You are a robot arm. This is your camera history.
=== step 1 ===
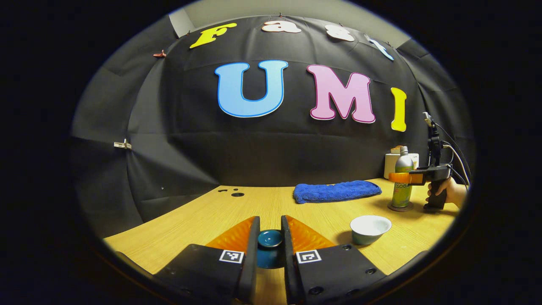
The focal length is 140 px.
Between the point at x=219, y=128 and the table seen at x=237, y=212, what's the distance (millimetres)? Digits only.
395
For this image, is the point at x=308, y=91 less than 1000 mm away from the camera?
yes
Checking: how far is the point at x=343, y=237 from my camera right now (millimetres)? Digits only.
193
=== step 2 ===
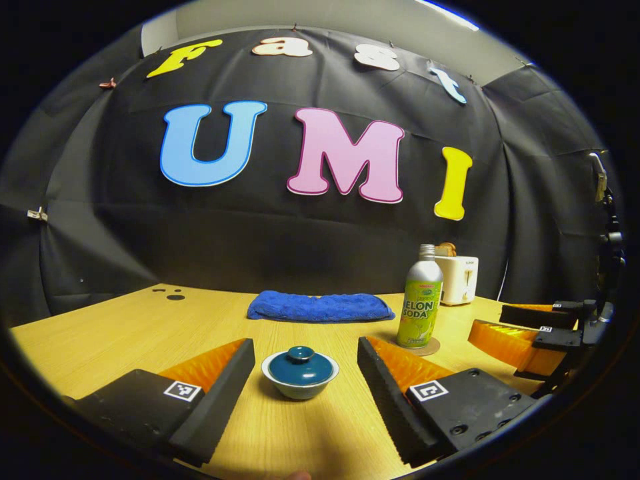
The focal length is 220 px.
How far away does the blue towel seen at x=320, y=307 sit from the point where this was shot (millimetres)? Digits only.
473
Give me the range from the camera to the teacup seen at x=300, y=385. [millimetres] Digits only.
151
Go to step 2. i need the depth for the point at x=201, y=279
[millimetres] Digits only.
567
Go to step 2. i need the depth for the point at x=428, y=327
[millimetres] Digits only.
281
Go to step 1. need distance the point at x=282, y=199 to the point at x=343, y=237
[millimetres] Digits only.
295
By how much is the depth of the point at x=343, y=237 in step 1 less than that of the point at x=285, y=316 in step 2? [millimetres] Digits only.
240
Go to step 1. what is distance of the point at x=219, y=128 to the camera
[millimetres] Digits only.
550
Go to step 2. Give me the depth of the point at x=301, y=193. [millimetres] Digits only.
582
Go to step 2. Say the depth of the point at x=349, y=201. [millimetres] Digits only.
614
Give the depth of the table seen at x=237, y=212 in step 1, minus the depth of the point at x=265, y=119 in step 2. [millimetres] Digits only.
-178
